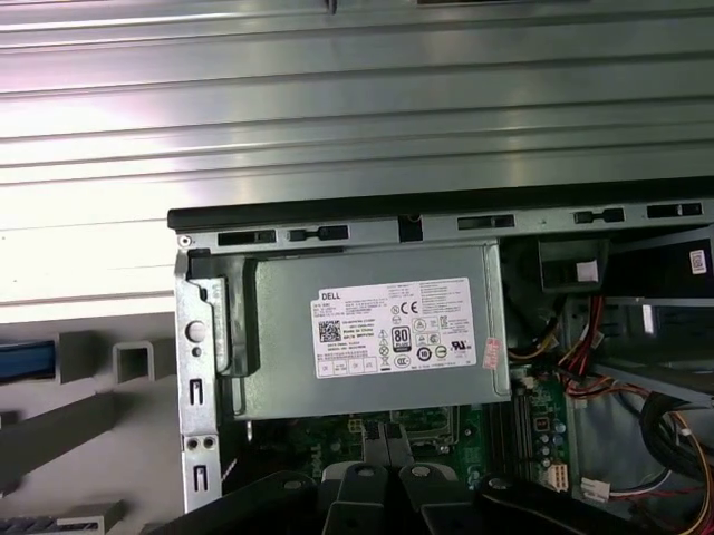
Prompt: Compute the depth of pixel (609, 54) in camera coordinates.
Response: 38.6 cm

Prompt: How far from the camera would you say pixel (176, 95) is?
Response: 37.8 cm

Prompt: Straight-line distance, pixel (94, 185) to pixel (92, 340)?
Response: 13.1 cm

Prompt: How far back from the lens is pixel (633, 175)?
Response: 38.1 cm

Prompt: How far does the camera sit from pixel (60, 392)?
Response: 35.7 cm

Prompt: Estimate how far pixel (609, 54) lies from pixel (633, 175) in the physical scene.
Response: 11.1 cm

Prompt: How far is pixel (94, 185) from me, looking through this camera?
Response: 37.4 cm

Prompt: In this picture, how far from the camera is pixel (92, 340)?
Response: 35.9 cm

